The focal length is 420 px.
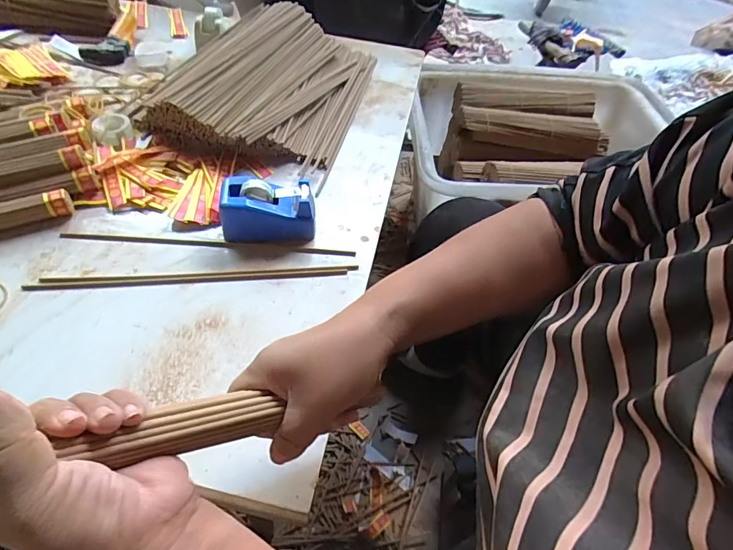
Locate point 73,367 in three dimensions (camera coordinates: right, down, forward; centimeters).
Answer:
(-25.6, 8.1, 35.3)

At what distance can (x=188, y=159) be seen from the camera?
0.526 metres

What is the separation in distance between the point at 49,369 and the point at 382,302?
0.302 metres

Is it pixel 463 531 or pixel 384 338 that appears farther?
pixel 463 531

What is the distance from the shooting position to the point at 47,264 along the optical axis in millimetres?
418

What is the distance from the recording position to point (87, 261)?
424 millimetres

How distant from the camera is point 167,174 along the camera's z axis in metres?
0.512

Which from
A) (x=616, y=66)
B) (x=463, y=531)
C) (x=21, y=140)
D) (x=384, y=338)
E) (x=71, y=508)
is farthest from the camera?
(x=616, y=66)

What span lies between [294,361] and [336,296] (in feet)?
0.598

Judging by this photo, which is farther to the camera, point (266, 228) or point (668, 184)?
point (266, 228)

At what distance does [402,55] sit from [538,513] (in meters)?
0.768

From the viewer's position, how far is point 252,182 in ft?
1.429

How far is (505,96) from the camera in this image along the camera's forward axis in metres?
0.989

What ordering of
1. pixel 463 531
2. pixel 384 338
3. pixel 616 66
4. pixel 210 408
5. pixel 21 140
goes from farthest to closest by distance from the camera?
pixel 616 66, pixel 463 531, pixel 21 140, pixel 384 338, pixel 210 408

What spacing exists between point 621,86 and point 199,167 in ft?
3.318

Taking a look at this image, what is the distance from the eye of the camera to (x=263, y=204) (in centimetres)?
44.2

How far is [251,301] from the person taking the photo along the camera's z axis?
415mm

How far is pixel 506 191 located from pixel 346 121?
334mm

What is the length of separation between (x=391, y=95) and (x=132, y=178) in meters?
0.409

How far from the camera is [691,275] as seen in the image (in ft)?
0.613

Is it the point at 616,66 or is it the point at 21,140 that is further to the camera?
the point at 616,66

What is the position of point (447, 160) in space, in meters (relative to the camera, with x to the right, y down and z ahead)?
(0.187, -0.265, 1.011)

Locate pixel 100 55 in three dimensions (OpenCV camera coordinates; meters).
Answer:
(-0.422, -0.346, 0.664)
